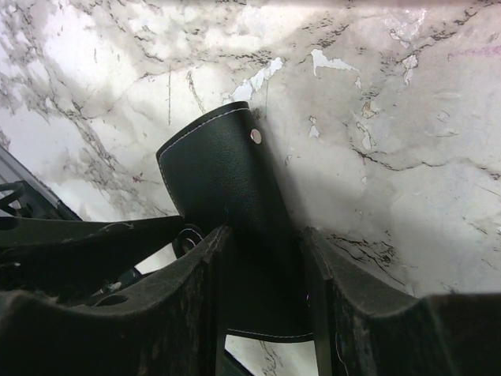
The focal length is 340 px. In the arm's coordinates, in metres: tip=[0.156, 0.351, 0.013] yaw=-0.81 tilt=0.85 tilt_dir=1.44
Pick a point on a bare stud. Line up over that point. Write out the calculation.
Bare stud: pixel (256, 135)
Spot straight below the gripper: (269, 234)
Error right in the image ≈ -0.008 m
Error up in the image ≈ 0.042 m
Image right, in the arm's axes = (cos(yaw), sin(yaw)) = (cos(-0.81), sin(-0.81)) = (0.689, -0.724)
Image up, in the arm's axes = (-sin(yaw), cos(yaw)) = (0.724, 0.689)
Move = error right * image right + error up * image up = -0.008 * (0.689, -0.724) + 0.042 * (0.724, 0.689) = (0.025, 0.035) m
New position = tip + move = (0.156, 0.351) + (0.025, 0.035) = (0.181, 0.386) m
Length of the move = sqrt(0.025^2 + 0.035^2) = 0.043 m
Lined up before moving (within 0.02 m)? 0.043 >= 0.02, so no
